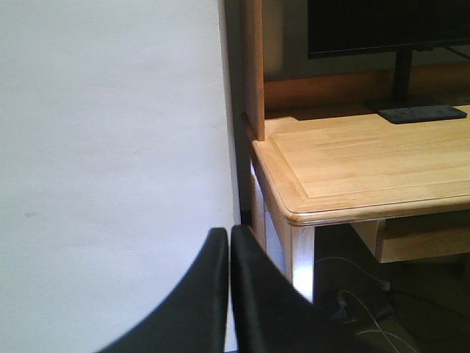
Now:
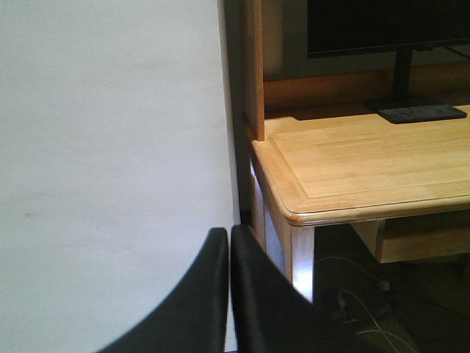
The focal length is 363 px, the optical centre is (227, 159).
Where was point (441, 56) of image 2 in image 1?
[441, 56]
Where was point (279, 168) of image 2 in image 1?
[279, 168]
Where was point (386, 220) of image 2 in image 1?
[386, 220]
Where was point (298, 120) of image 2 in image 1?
[298, 120]
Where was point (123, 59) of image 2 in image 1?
[123, 60]
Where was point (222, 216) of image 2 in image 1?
[222, 216]
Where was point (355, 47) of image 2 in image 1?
[355, 47]
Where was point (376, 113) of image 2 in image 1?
[376, 113]
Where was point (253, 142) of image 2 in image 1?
[253, 142]
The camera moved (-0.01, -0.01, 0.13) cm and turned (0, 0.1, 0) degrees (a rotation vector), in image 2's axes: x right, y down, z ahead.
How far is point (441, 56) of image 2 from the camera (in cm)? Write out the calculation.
In image 1: (441, 56)
Lens distortion: small
Corrected for the turn = (441, 56) rotated by (0, -0.1, 0) degrees = (440, 56)
Disparity in x = 440 − 441 = -1 px, too small to triangulate
Depth by eye ≈ 101.7 cm
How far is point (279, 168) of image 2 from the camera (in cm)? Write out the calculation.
In image 1: (279, 168)
Lens distortion: small
Corrected for the turn = (279, 168) rotated by (0, -0.1, 0) degrees = (278, 168)
Disparity in x = 278 − 279 = -1 px, too small to triangulate
Depth by eye ≈ 65.7 cm
